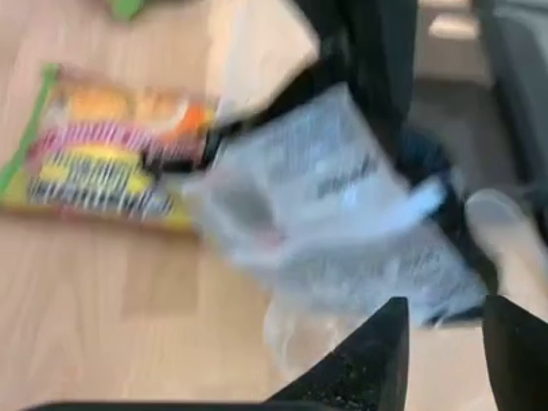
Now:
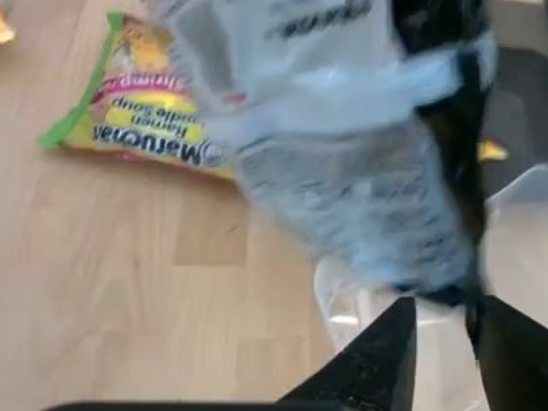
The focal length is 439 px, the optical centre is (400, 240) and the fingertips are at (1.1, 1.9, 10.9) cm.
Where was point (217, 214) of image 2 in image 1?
[165, 266]
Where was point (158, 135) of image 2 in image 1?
[97, 188]
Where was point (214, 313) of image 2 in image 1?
[167, 362]
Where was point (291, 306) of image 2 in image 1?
[245, 349]
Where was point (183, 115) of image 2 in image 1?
[124, 165]
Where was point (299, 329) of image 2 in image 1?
[254, 372]
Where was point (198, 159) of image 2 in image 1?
[141, 211]
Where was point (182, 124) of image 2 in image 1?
[123, 175]
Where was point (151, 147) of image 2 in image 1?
[90, 202]
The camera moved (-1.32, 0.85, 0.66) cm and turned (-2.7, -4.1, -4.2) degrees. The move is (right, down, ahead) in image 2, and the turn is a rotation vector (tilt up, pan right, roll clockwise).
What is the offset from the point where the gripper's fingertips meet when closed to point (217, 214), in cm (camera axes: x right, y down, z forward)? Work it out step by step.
Same point in image 1: (165, 266)
Lens distortion: small, but there's too little parallax to triangulate reliably
Depth ≈ 31.4 cm
Right of the camera = (x - centre x) × depth / focal length = (217 - 400) × 31.4 / 439 = -13.1 cm
Down from the camera = (y - centre y) × depth / focal length = (214 - 240) × 31.4 / 439 = -1.9 cm
From the fingertips = (right, down, depth) - fingertips = (-13.1, -1.9, 31.4) - (1.1, 1.9, 10.9) = (-14.2, -3.8, 20.5) cm
Between the fingers? no
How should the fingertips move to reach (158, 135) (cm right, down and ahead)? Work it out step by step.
Same point in image 1: (97, 188)
Lens distortion: small
Without the rotation = (97, 188) rotated by (2.7, 4.1, 4.2) degrees = (144, 150)
Shift in y = 150 - 135 = 15 px
Pixels from centre = 150 - 240 = -90 px
Depth = (focal length × move down - pixels from centre × move ahead) / shift = (439 × 0.85 - (-90) × 0.66) / 15 = (373.15 - (-59.4)) / 15 = 432.55 / 15 = 28.8 cm
Right of the camera ≈ -16.1 cm
Down from the camera ≈ -7.0 cm
From the fingertips = (right, down, depth) - fingertips = (-16.1, -7.0, 28.8) - (1.1, 1.9, 10.9) = (-17.2, -8.9, 17.9) cm
Between the fingers? no
